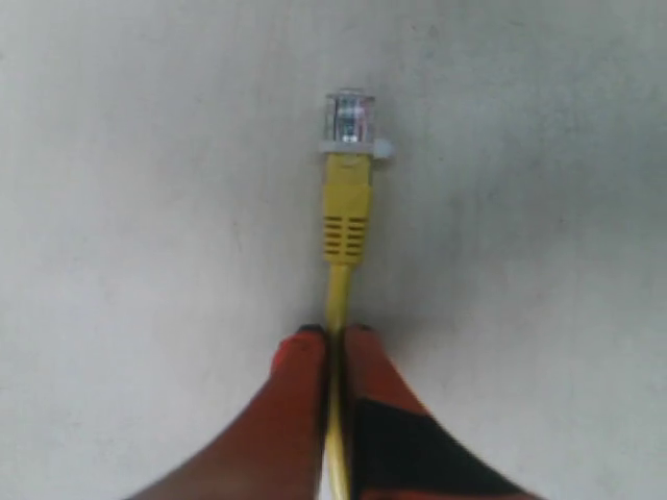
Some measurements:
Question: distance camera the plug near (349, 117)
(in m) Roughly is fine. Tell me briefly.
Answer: Approximately 0.11 m.

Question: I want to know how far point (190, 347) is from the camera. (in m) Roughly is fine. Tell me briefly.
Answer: The camera is 0.13 m from point (190, 347).

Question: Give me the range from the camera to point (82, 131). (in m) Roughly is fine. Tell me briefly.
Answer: I'd say 0.13 m.

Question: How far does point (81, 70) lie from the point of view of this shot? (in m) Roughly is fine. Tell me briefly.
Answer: Around 0.13 m.

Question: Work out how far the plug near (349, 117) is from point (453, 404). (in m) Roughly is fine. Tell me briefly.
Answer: Just about 0.07 m.

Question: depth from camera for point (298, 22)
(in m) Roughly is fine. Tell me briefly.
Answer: Maybe 0.13 m.

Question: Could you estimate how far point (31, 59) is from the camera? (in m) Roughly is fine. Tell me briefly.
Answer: Close to 0.14 m.

